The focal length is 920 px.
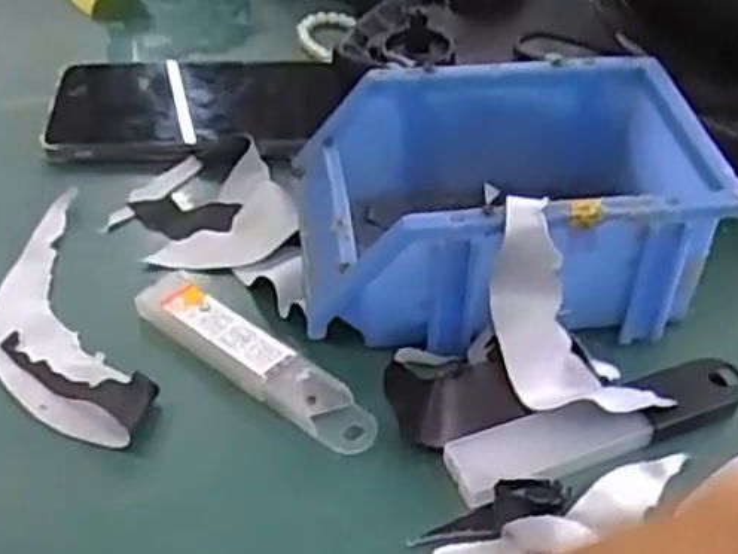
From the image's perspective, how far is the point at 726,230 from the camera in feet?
1.531

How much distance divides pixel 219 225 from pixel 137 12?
270 mm

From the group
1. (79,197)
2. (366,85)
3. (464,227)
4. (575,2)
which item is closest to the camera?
(464,227)

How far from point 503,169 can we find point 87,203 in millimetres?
222

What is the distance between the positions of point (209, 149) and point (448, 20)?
18.4 cm

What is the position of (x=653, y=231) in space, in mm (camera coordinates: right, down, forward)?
(114, -18, 364)

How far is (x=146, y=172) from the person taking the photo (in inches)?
20.14

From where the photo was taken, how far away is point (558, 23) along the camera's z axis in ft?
1.884

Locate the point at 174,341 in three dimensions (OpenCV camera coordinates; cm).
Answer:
(-8.6, 2.9, 40.5)

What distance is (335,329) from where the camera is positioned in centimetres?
39.8

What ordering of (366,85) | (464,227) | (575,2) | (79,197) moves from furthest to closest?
(575,2)
(79,197)
(366,85)
(464,227)

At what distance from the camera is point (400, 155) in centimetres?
46.8

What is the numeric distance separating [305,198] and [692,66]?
0.781 feet

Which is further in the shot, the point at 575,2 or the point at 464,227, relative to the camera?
the point at 575,2

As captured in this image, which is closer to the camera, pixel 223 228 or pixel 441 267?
pixel 441 267

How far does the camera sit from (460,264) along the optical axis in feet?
1.196

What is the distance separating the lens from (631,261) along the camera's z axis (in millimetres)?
382

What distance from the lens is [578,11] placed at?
57.1 centimetres

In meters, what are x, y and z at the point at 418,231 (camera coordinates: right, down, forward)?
(0.019, -0.017, 0.352)

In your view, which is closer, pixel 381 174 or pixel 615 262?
pixel 615 262

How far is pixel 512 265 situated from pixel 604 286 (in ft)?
0.174

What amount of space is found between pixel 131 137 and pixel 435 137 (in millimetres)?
184

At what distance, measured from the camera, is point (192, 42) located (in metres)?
0.630
